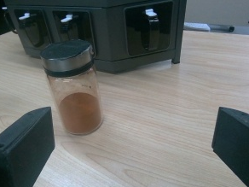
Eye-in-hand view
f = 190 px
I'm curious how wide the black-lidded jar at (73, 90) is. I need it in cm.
5.3 cm
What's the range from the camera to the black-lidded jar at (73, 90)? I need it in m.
0.202 m
